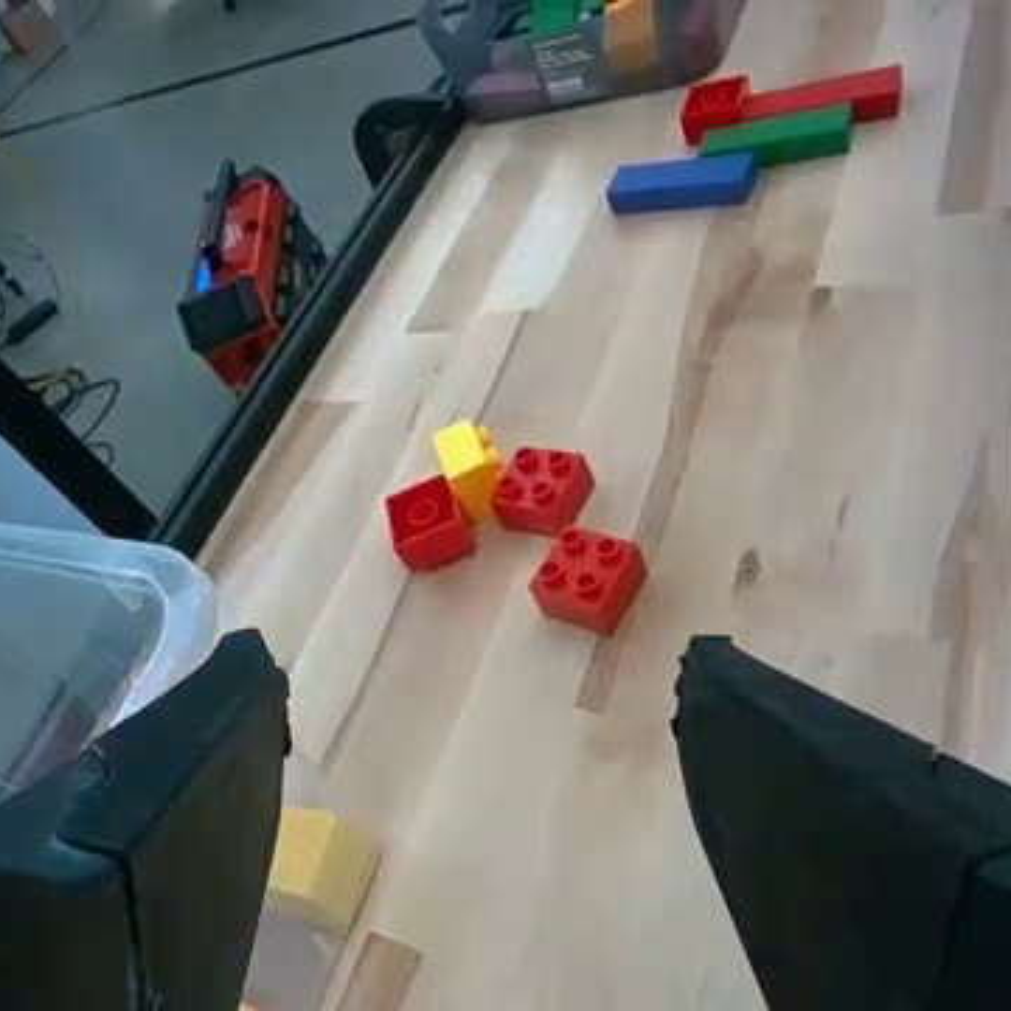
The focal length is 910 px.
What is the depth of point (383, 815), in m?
0.339
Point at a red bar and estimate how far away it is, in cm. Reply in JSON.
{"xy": [871, 88], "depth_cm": 45.7}
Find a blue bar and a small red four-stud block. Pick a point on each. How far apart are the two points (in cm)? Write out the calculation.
Blue bar: pixel (678, 183), depth ≈ 47.9 cm
Small red four-stud block: pixel (591, 577), depth ≈ 33.9 cm
Offset across the image ≈ 21.2 cm
Depth offset = 47.9 − 33.9 = 14.0 cm
Straight-line distance = √(offset across the image² + depth offset²) = √(21.2² + 14.0²) = 25.4 cm
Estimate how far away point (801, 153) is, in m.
0.465
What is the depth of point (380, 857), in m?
0.329
